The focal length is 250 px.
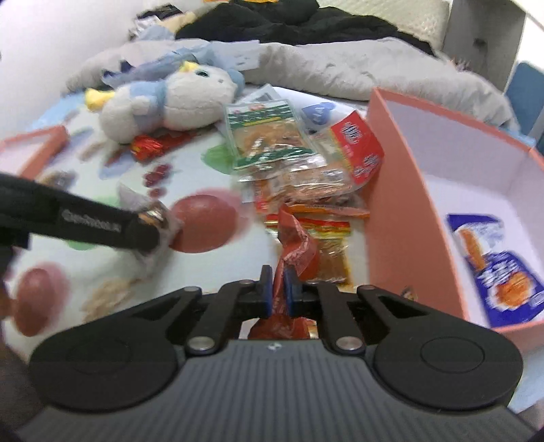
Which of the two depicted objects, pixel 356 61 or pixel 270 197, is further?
pixel 356 61

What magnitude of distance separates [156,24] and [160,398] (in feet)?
4.690

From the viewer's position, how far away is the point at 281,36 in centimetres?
55.0

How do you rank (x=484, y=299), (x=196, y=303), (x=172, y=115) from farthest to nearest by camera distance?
(x=172, y=115), (x=484, y=299), (x=196, y=303)

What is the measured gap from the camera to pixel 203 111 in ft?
1.114

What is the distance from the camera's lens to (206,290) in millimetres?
208

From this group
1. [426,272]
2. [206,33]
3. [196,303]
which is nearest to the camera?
[196,303]

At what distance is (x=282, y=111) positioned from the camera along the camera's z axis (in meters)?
0.347

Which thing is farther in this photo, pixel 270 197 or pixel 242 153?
pixel 242 153

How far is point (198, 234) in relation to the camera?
25.0cm

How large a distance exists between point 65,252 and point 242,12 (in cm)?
72.1

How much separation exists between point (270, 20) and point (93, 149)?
2.002ft

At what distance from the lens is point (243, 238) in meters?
0.251

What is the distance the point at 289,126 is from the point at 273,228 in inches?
5.71

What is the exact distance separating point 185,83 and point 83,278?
29.1cm

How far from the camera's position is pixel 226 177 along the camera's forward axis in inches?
12.28

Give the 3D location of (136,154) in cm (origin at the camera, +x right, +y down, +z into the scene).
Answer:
(-20.3, -8.2, 32.2)

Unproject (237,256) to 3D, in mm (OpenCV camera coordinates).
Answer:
(-37, 44, 236)

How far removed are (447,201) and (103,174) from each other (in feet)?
1.663

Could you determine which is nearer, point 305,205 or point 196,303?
point 196,303

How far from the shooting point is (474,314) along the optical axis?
193mm

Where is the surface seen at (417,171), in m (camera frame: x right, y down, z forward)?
(0.095, -0.026, 0.150)

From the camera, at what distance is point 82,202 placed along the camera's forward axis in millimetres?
81
